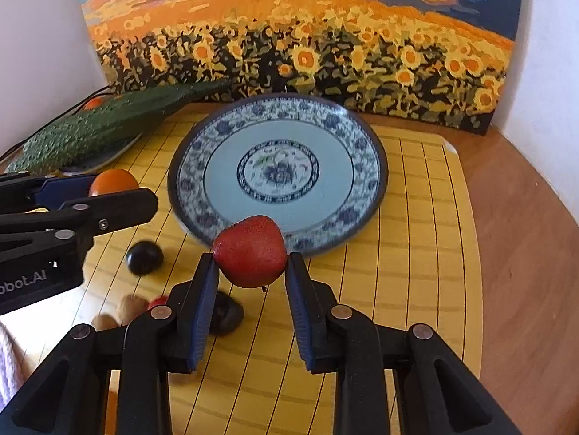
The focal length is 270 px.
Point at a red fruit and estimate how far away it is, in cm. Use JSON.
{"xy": [248, 252], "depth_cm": 10.5}
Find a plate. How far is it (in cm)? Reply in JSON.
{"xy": [300, 161], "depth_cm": 22.5}
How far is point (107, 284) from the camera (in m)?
0.185
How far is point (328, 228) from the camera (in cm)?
18.0
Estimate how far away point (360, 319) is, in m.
0.073
